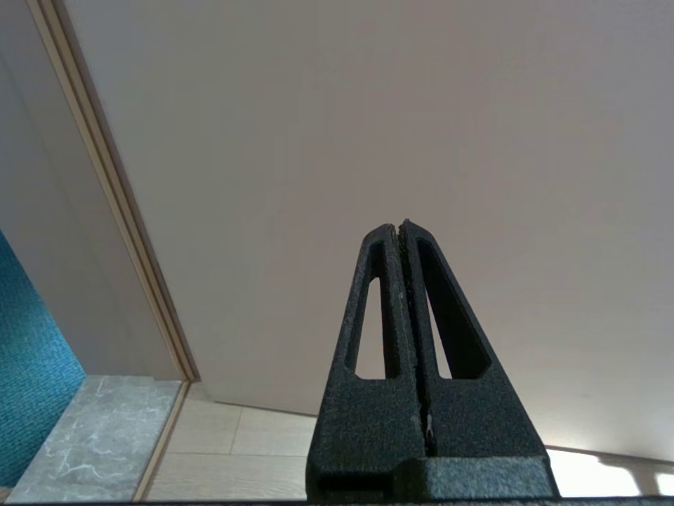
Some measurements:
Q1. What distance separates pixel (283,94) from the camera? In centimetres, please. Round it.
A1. Approximately 56 cm.

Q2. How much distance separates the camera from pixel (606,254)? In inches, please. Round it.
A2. Approximately 23 in.

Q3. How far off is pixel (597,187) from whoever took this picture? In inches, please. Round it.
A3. Approximately 21 in.

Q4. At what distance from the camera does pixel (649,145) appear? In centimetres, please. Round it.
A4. Approximately 50 cm.

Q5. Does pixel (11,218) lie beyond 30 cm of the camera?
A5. Yes.

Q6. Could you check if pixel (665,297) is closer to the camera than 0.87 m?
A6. Yes.

